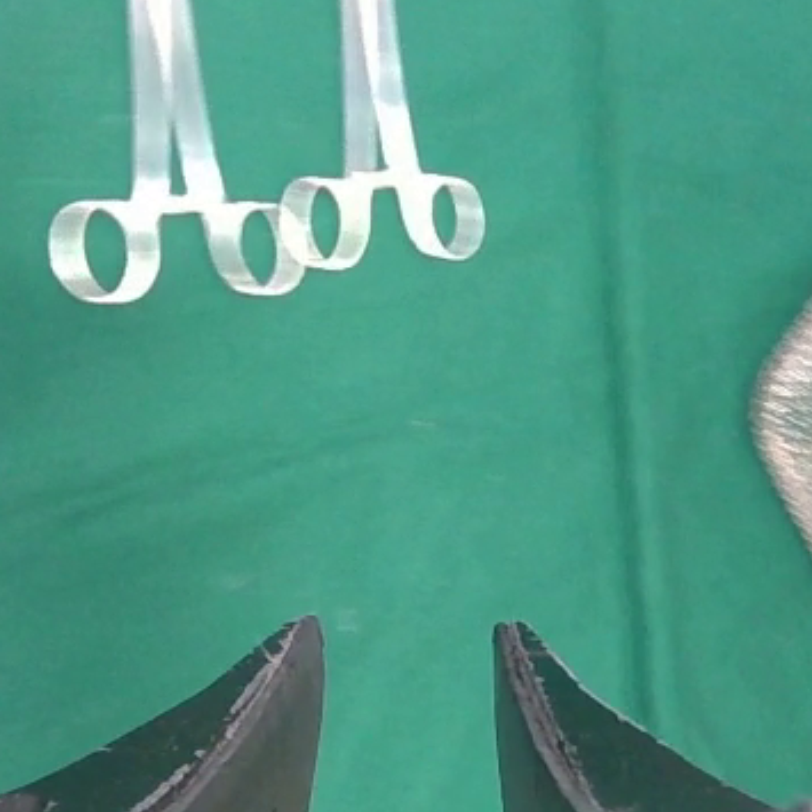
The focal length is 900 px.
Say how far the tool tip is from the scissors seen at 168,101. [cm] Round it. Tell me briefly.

Right now, the scissors seen at 168,101 is 19cm from the gripper tips.

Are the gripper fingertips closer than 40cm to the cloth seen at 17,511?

Yes.

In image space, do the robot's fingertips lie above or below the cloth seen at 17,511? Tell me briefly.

In the image, the robot's fingertips are below the cloth seen at 17,511.

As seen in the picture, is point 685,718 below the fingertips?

Yes.

